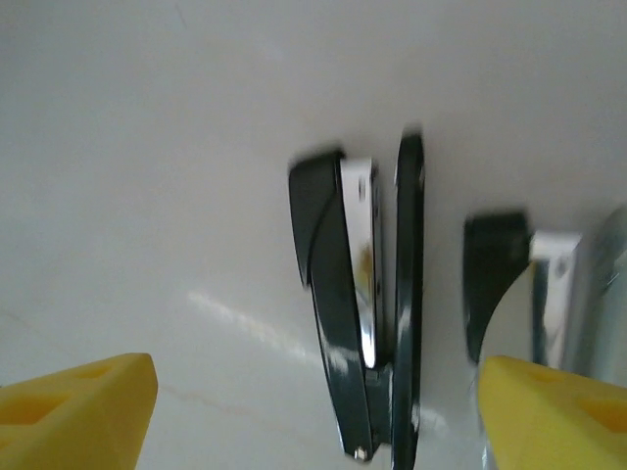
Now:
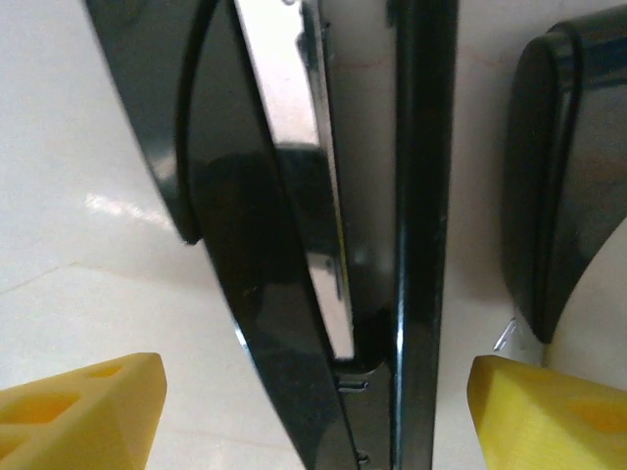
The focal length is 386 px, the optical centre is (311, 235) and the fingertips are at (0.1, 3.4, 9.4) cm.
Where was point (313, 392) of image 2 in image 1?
[351, 382]
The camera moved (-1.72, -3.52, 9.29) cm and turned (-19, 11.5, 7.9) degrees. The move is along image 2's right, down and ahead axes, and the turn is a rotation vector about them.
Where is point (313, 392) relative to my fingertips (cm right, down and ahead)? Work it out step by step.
Match in image 1: (351, 382)
Lens distortion: small
Corrected for the turn = (351, 382) rotated by (19, -11.5, -7.9) degrees = (283, 246)
Disparity in y = 246 - 392 = -146 px
Pixels from centre = 246 - 235 = 11 px
Depth = (focal length * move down - pixels from centre * move ahead) / disparity = (386 * (-3.52) - 11 * 9.29) / (-146) = (-1358.72 - 102.19) / (-146) = -1460.91 / (-146) = 10.0 cm
Right of the camera = (x - centre x) * depth / focal length = (313 - 311) * 10.0 / 386 = 0.1 cm
Down from the camera = (y - centre y) * depth / focal length = (392 - 235) * 10.0 / 386 = 4.1 cm
Offset = (right, down, depth) - fingertips = (0.1, 4.1, 10.0) - (0.1, 3.4, 9.4) = (0.0, 0.7, 0.6) cm
Would the fingertips close on that exact spot? yes
